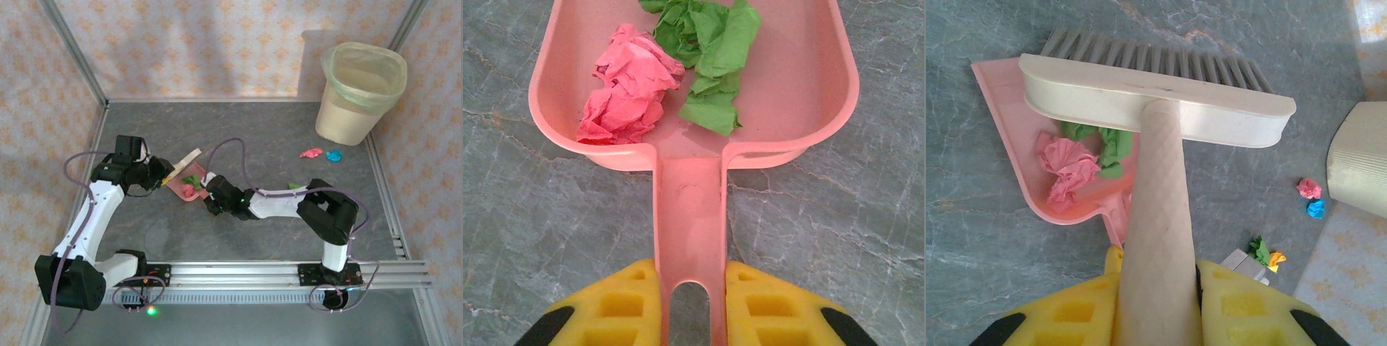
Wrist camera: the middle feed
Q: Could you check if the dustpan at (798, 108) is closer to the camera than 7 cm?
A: No
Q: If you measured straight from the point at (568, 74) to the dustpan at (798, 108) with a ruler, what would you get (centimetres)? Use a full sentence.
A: A string stretched from the point at (568, 74) to the dustpan at (798, 108) would measure 11.5 cm.
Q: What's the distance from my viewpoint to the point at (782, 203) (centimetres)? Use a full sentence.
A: The camera sees the point at (782, 203) at a depth of 12.9 cm.
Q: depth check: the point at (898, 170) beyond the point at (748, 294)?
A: Yes
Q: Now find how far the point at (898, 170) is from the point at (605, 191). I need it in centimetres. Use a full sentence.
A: The direct distance between the point at (605, 191) and the point at (898, 170) works out to 13.9 cm.
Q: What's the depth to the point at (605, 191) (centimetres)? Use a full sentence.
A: Looking through the camera, the point at (605, 191) is about 13.8 cm away.
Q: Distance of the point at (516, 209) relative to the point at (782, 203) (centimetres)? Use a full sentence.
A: In the real scene, the point at (782, 203) and the point at (516, 209) are separated by 13.0 cm, point to point.
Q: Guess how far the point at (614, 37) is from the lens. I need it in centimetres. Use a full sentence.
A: The camera is separated from the point at (614, 37) by 12.5 cm.
